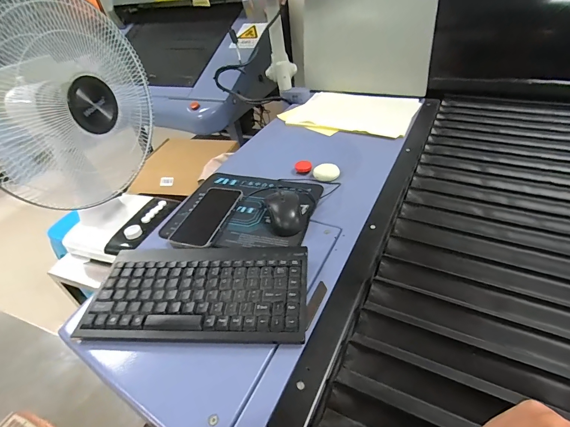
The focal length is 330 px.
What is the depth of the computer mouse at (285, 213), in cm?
57.3
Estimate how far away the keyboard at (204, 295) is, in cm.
45.0
